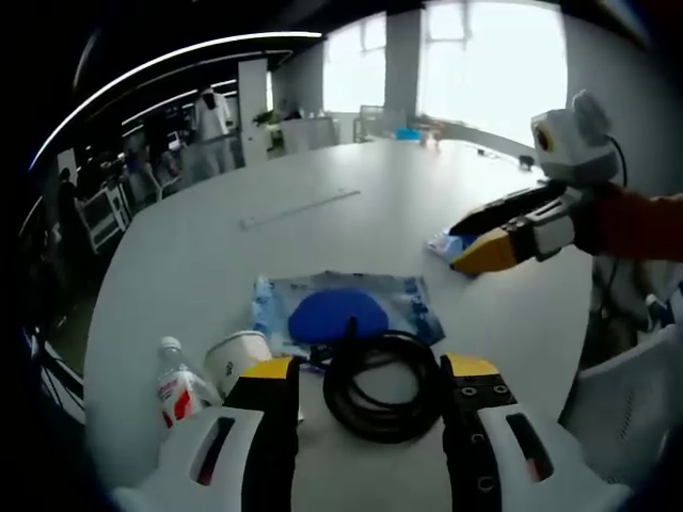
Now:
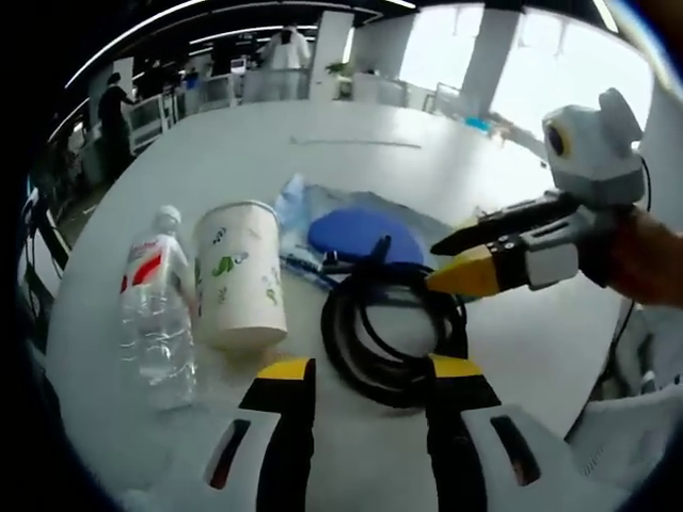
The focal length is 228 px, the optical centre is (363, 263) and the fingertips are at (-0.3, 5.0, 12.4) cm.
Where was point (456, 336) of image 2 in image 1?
[430, 375]
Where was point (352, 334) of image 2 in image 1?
[351, 401]
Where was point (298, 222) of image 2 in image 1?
[277, 321]
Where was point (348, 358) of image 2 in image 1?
[353, 419]
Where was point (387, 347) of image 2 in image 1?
[381, 403]
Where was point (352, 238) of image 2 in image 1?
[325, 323]
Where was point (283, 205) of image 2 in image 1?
[259, 309]
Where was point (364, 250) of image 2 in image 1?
[338, 332]
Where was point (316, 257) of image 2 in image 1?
[303, 348]
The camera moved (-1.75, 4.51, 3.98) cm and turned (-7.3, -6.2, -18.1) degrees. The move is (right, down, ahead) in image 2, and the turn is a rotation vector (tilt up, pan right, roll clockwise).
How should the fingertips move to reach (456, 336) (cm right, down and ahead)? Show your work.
In image 1: (430, 375)
Lens distortion: too large to triangulate
Depth ~ 15.9 cm
Right of the camera ~ 7.1 cm
Down from the camera ~ 5.6 cm
Offset = (right, down, depth) - fingertips = (7.1, 5.6, 15.9) - (-0.3, 5.0, 12.4) = (7.4, 0.6, 3.5) cm
Would closing now pinch that exact spot? no
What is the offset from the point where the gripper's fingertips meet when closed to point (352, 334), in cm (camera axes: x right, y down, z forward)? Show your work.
In image 1: (351, 401)
Lens distortion: too large to triangulate
Depth ~ 14.9 cm
Right of the camera ~ -0.7 cm
Down from the camera ~ 4.8 cm
Offset = (right, down, depth) - fingertips = (-0.7, 4.8, 14.9) - (-0.3, 5.0, 12.4) = (-0.4, -0.2, 2.5) cm
Would closing now pinch that exact spot? no
